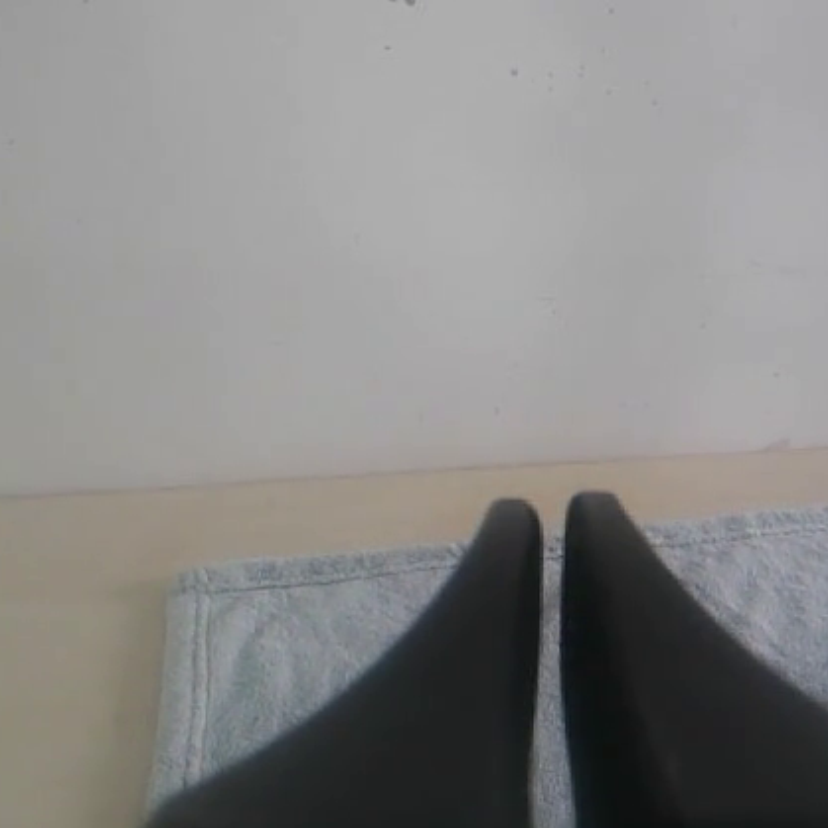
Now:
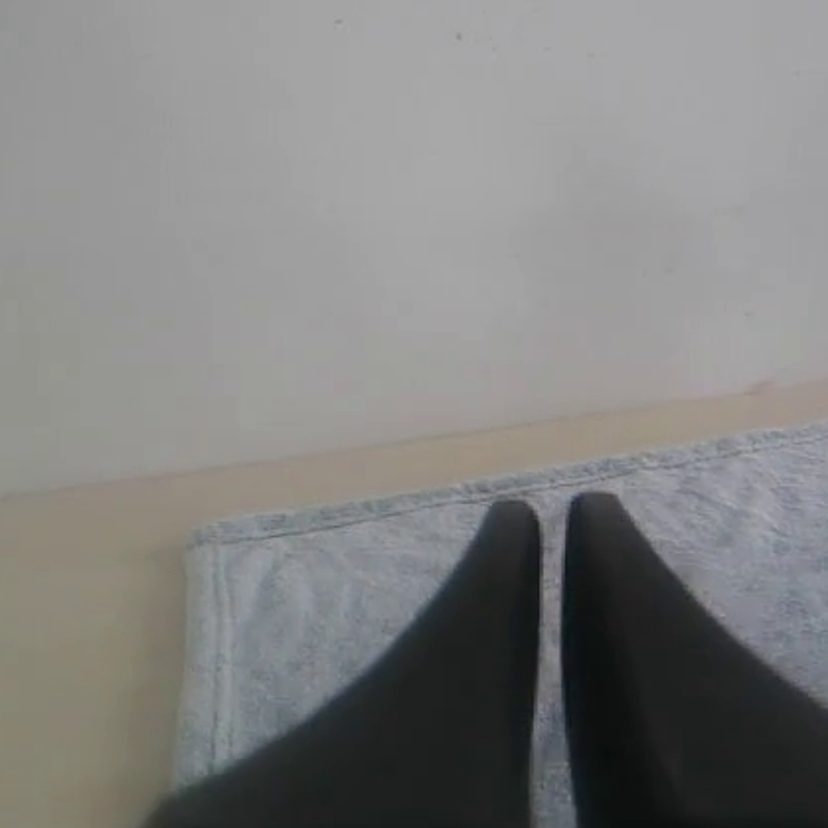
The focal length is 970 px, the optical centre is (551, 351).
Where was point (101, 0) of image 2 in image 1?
[124, 10]
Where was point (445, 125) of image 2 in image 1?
[481, 165]
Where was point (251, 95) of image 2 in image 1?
[278, 121]
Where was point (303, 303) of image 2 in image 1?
[313, 332]
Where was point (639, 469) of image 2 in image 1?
hidden
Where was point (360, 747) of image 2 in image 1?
on the gripper
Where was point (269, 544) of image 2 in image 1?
[254, 599]
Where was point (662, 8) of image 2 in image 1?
[728, 61]
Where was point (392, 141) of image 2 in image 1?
[423, 177]
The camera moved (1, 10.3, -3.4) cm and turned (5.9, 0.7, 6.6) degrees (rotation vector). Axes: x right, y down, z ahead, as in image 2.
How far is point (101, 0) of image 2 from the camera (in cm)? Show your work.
Match in image 1: (124, 10)
Lens distortion: small
With the camera's turn undone = (124, 10) rotated by (-5.9, -0.7, -6.6) degrees = (92, 167)
Shift in y = 167 - 0 = 167 px
Pixels from centre = 167 - 351 = -184 px
Depth = (focal length * move down - pixels from centre * move ahead) / shift = (970 * 10.3 - (-184) * (-3.4)) / 167 = (9991 - 625.6) / 167 = 9365.4 / 167 = 56.1 cm
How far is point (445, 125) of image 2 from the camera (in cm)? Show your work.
Match in image 1: (481, 165)
Lens distortion: small
With the camera's turn undone = (481, 165) rotated by (-5.9, -0.7, -6.6) degrees = (455, 276)
Shift in y = 276 - 125 = 151 px
Pixels from centre = 276 - 351 = -75 px
Depth = (focal length * move down - pixels from centre * move ahead) / shift = (970 * 10.3 - (-75) * (-3.4)) / 151 = (9991 - 255) / 151 = 9736 / 151 = 64.5 cm
